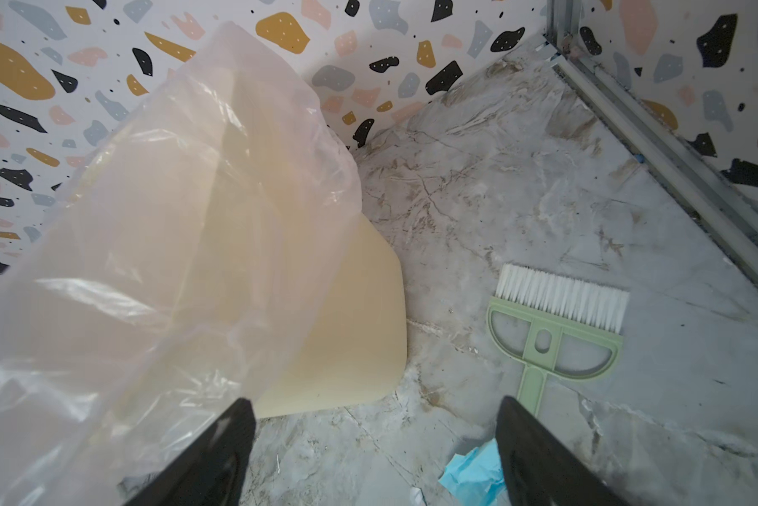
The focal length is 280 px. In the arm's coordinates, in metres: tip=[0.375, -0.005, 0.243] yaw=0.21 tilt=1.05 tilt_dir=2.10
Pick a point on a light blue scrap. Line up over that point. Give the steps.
Light blue scrap: pixel (473, 475)
Going straight down, the gripper lands at: (485, 413)
Error right in the picture: about -0.018 m
Error up in the picture: about -0.044 m
Picture right, in the arm's axes = (cos(yaw), sin(yaw)) = (cos(0.21), sin(0.21)) = (0.978, 0.208)
Picture up, in the arm's axes = (-sin(yaw), cos(yaw)) = (-0.208, 0.978)
Move = error right * picture right + error up * picture up = -0.018 * (0.978, 0.208) + (-0.044) * (-0.208, 0.978) = (-0.008, -0.047) m
Target = tip + move = (0.375, -0.005) + (-0.008, -0.047) = (0.367, -0.052) m
Length of the move = sqrt((-0.008)^2 + (-0.047)^2) = 0.048 m
Lined up already (within 0.02 m)? 0.048 >= 0.02, so no
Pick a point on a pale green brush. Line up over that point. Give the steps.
Pale green brush: pixel (554, 324)
Going straight down, the gripper lands at: (485, 413)
Error right in the picture: about 0.076 m
Error up in the picture: about 0.069 m
Picture right, in the arm's axes = (cos(yaw), sin(yaw)) = (cos(0.21), sin(0.21)) = (0.978, 0.208)
Picture up, in the arm's axes = (-sin(yaw), cos(yaw)) = (-0.208, 0.978)
Move = error right * picture right + error up * picture up = 0.076 * (0.978, 0.208) + 0.069 * (-0.208, 0.978) = (0.060, 0.083) m
Target = tip + move = (0.375, -0.005) + (0.060, 0.083) = (0.435, 0.078) m
Length of the move = sqrt(0.060^2 + 0.083^2) = 0.102 m
Lined up already (within 0.02 m)? 0.102 >= 0.02, so no
